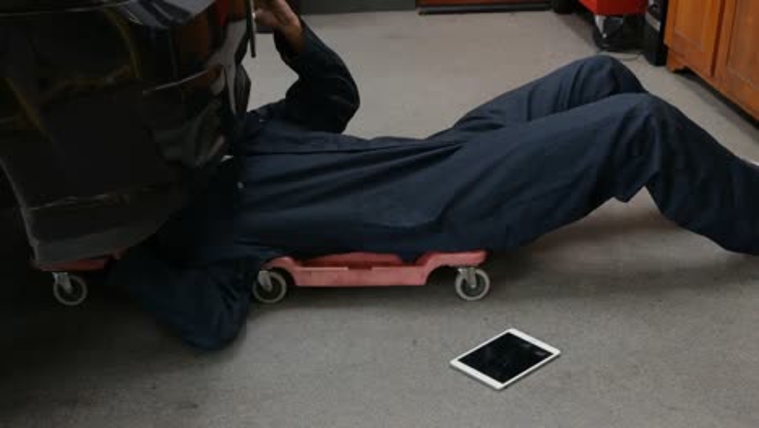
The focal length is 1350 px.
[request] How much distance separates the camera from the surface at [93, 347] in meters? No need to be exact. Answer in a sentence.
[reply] The camera is 2.9m from the surface at [93, 347].
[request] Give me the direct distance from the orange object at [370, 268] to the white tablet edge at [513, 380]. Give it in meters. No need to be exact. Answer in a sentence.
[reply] It comes to 0.5m.
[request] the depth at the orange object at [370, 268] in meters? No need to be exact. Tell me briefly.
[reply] Around 3.0m.
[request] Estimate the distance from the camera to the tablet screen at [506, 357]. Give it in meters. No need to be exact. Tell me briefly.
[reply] Somewhere near 2.8m.
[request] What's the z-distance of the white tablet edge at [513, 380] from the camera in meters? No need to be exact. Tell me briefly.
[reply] Somewhere near 2.8m.
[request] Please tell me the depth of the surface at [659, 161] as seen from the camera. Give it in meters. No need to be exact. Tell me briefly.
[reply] Around 2.9m.
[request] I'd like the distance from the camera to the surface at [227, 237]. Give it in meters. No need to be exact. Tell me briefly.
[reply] Around 3.0m.
